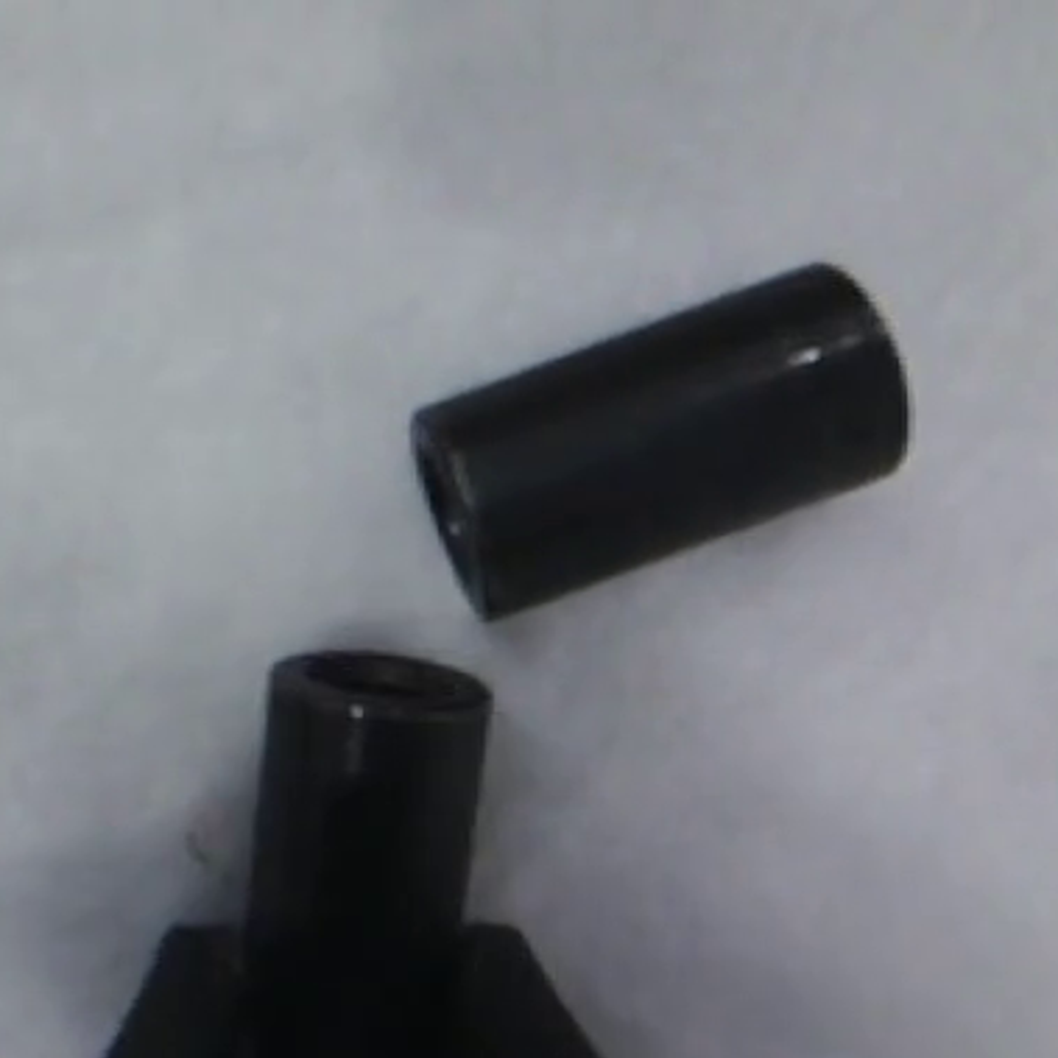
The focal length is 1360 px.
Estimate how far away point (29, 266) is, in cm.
10.8
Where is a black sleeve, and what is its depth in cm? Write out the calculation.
Pixel: (364, 838)
Opposite edges: (249, 870), (465, 896)
Span in the image = √((465 − 249)² + (896 − 870)²) = 218 px
Actual span ≈ 1.7 cm
Distance = focal length × actual span ÷ span in the image = 1360 × 1.7 ÷ 218 = 10.6 cm
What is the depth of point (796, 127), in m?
0.114
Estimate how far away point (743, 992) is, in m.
0.132
